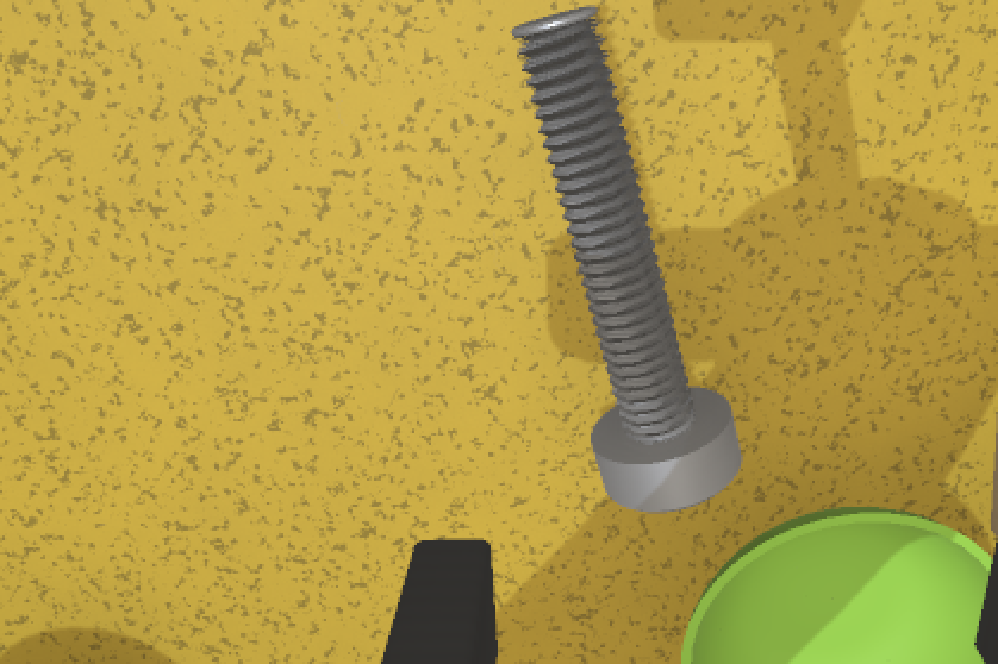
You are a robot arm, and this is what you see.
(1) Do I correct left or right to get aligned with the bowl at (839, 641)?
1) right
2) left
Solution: 1
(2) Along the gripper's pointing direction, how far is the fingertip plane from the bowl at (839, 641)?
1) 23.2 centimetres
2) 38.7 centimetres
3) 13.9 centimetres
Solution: 3
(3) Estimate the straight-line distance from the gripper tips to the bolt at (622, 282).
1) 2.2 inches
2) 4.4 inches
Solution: 2
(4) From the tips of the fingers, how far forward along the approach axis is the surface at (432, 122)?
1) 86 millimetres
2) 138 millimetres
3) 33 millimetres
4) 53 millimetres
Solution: 2
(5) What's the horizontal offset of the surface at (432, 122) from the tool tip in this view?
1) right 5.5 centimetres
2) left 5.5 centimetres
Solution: 2
